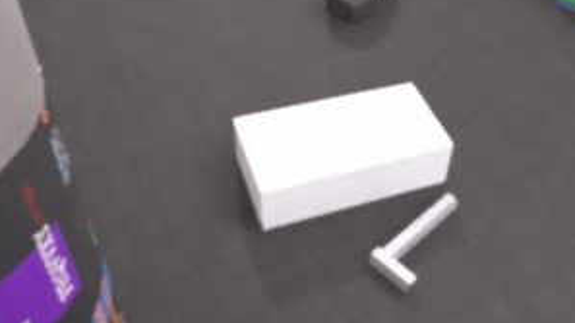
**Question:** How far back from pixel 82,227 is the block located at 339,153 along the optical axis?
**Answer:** 6.6 cm.

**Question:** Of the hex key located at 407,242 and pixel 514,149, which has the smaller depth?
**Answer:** The hex key located at 407,242.

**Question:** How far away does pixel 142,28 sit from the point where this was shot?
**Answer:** 27.6 cm.

